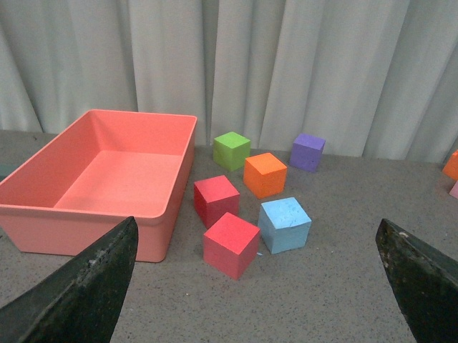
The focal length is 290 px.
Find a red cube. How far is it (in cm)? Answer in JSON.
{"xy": [231, 241], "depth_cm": 39.1}
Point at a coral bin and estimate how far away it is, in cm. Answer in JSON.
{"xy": [118, 164], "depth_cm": 63.4}
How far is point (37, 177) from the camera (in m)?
0.462
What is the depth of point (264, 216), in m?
0.452
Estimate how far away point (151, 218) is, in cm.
35.8
